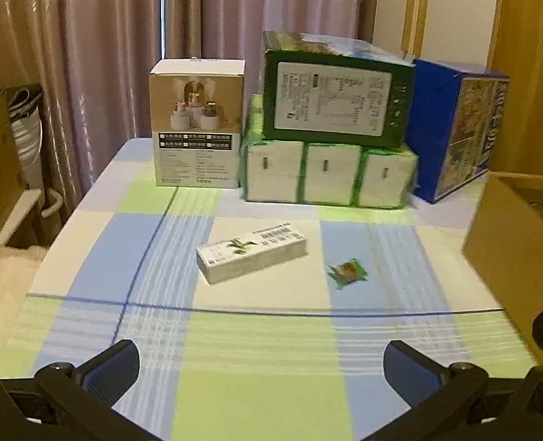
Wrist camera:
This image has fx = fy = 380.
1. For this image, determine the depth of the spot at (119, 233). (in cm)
47.3 centimeters.
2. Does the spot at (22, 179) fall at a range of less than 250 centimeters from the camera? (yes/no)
Yes.
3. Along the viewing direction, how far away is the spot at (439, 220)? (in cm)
55.5 centimeters.
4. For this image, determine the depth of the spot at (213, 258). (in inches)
16.0 inches.
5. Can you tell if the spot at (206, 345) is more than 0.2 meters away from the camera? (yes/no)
Yes.
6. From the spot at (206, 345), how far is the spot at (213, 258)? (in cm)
10.2 centimeters.
